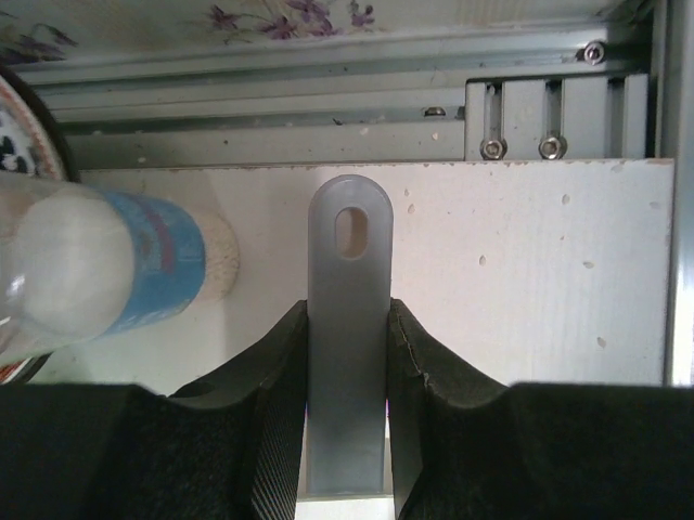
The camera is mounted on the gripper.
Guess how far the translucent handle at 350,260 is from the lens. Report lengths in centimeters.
12.3 cm

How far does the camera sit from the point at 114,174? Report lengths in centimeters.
24.8 cm

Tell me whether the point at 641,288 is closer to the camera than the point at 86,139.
yes

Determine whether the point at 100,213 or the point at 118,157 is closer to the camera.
the point at 100,213

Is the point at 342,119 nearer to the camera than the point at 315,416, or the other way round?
the point at 315,416

